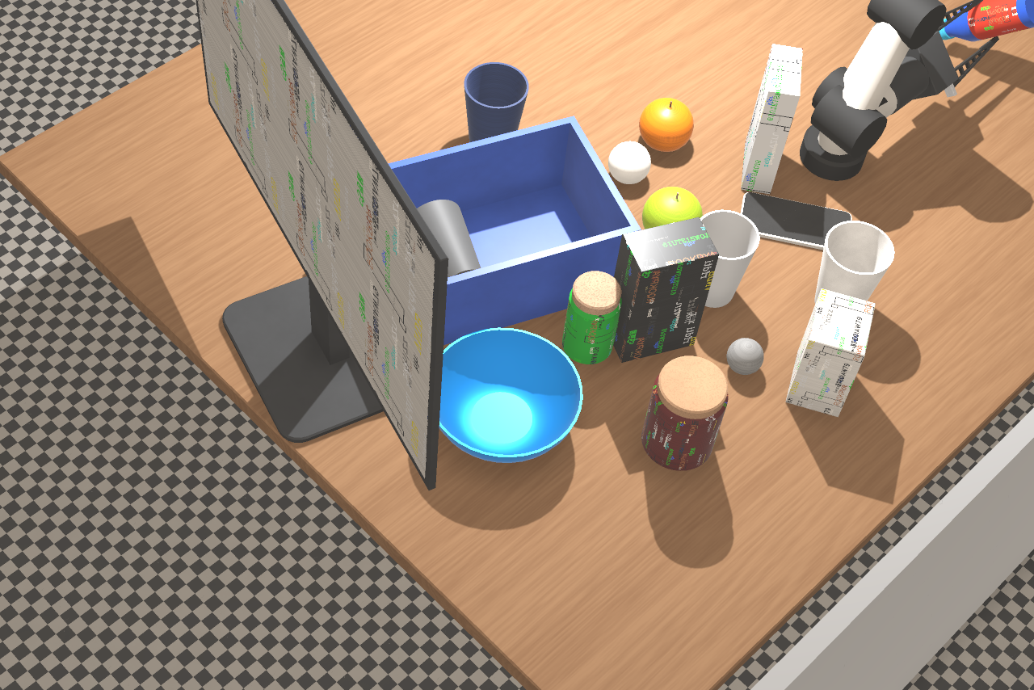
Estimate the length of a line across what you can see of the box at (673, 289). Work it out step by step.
Physical span ≈ 10.5 cm
Edge pixels: (621, 289), (708, 290)
Span in the image = √((708 - 621)² + (290 - 289)²) = 87 px
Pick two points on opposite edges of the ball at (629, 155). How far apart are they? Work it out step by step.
Physical span ≈ 5.5 cm
Edge pixels: (629, 141), (629, 183)
Span in the image = 183 - 141 = 42 px
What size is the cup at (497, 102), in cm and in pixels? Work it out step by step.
Physical span ≈ 9.8 cm
Edge pixels: (494, 62), (501, 134)
Span in the image = √((501 - 494)² + (134 - 62)²) = 72 px
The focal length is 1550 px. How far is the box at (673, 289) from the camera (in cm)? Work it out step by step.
Depth = focal length · physical span / span in the image = 1550 · 10.5 / 87 = 187.1 cm
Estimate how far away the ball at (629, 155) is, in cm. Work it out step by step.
Depth = focal length · physical span / span in the image = 1550 · 5.5 / 42 = 203.0 cm
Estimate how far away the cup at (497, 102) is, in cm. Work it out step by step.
Depth = focal length · physical span / span in the image = 1550 · 9.8 / 72 = 211.0 cm
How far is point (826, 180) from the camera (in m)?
2.098
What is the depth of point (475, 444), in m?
1.800
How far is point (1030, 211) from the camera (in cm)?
209.1
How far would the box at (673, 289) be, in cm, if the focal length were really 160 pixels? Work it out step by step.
Depth = focal length · physical span / span in the image = 160 · 10.5 / 87 = 19.3 cm
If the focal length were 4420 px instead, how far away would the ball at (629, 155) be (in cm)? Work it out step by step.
Depth = focal length · physical span / span in the image = 4420 · 5.5 / 42 = 578.8 cm
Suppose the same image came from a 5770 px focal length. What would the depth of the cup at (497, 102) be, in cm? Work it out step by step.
Depth = focal length · physical span / span in the image = 5770 · 9.8 / 72 = 785.4 cm
